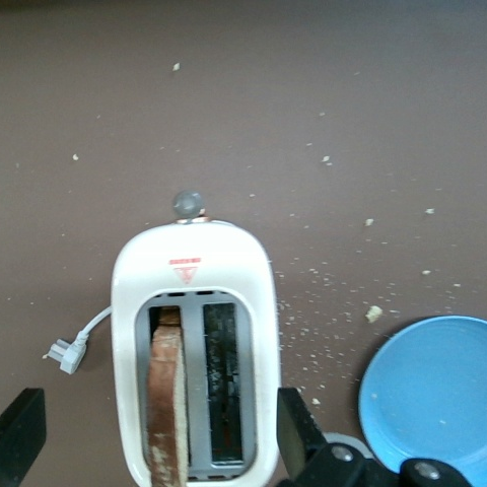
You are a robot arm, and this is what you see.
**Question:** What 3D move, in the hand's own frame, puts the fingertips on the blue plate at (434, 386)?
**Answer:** right 29.1 centimeters, then down 11.9 centimeters, then forward 27.0 centimeters

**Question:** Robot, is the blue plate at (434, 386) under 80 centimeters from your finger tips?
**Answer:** yes

